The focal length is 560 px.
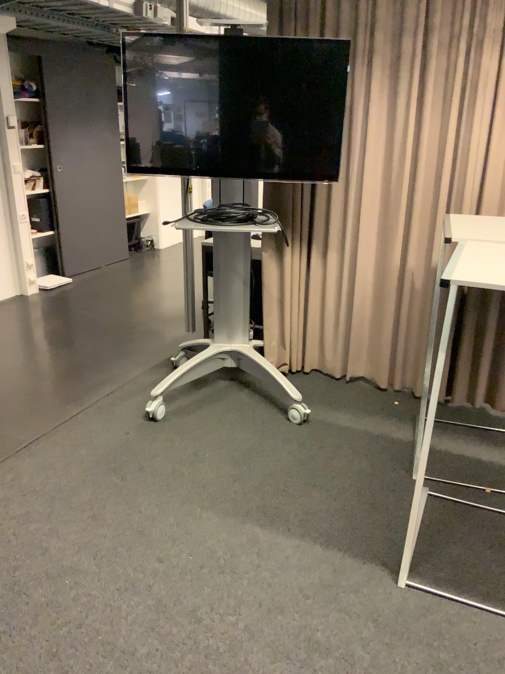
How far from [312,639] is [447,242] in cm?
145

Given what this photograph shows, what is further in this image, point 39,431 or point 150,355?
point 150,355

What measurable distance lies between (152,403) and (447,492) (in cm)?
151

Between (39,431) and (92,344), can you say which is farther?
(92,344)

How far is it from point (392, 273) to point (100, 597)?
7.20 feet

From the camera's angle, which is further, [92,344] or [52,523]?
[92,344]

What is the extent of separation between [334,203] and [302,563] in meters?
1.96

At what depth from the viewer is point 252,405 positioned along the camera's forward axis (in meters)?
3.16

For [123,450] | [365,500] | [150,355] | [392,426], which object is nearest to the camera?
[365,500]

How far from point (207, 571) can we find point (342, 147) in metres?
2.24

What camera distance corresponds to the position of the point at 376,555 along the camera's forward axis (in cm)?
206

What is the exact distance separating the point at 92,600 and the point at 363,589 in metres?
0.91

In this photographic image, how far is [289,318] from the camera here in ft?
11.3

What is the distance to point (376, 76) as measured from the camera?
290cm

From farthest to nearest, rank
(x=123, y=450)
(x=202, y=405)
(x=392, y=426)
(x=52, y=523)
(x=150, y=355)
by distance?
(x=150, y=355), (x=202, y=405), (x=392, y=426), (x=123, y=450), (x=52, y=523)

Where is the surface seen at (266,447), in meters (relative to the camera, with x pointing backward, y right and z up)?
(-2.76, 0.07, -0.58)

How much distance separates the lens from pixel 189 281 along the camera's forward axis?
11.3 ft

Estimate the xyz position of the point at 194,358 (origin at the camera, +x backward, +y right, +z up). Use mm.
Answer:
(-3170, -321, -161)

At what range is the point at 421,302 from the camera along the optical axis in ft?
10.4

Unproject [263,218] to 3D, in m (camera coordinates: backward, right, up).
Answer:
(-2.87, 0.06, 0.57)

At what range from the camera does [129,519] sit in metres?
2.23

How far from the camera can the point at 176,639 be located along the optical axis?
1.73 m

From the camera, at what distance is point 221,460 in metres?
2.64
